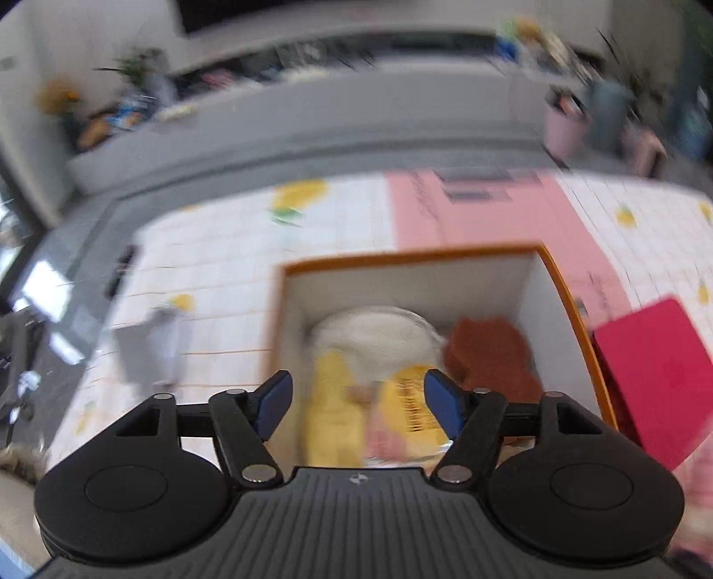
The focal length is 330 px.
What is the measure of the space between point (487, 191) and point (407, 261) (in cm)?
28.5

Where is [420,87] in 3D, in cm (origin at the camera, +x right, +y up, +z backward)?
(29.7, 96.9, -129.8)

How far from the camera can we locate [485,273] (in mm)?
232

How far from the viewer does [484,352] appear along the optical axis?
0.798ft

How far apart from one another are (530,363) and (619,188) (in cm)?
45.0

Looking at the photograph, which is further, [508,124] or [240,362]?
[508,124]

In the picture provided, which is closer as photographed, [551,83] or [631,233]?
[631,233]

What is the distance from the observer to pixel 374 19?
3.982 ft

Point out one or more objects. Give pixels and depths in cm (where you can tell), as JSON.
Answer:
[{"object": "red flat lid", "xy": [660, 374]}, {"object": "yellow snack packet", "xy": [408, 403]}, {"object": "orange-rimmed box", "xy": [410, 256], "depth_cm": 22.3}]

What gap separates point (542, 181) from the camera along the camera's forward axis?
0.443 metres

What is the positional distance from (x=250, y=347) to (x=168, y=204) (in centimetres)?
134.9

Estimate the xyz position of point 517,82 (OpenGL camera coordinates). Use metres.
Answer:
(0.773, 1.031, -1.219)

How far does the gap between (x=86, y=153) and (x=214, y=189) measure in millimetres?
1103

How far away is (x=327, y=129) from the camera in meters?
1.485

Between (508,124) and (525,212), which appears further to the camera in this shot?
(508,124)

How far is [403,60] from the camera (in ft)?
4.409

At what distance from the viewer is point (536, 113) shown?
4.361ft

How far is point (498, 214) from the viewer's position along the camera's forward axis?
404 mm
